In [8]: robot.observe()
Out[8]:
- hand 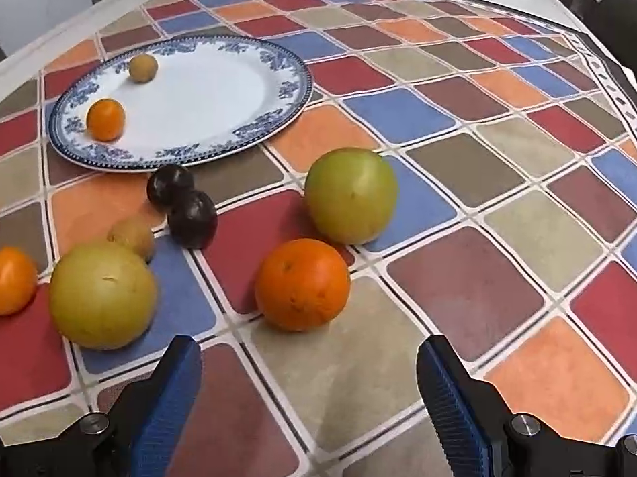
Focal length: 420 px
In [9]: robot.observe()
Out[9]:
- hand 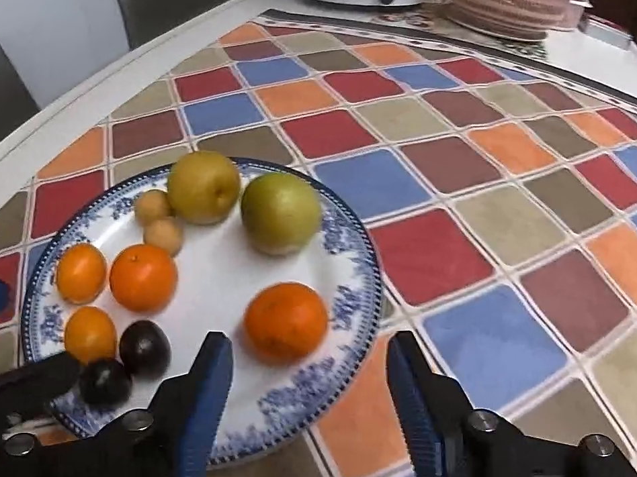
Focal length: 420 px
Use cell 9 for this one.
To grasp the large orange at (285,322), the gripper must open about 4.4 centimeters.
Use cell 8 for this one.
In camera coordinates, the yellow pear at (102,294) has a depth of 14.8 centimeters.
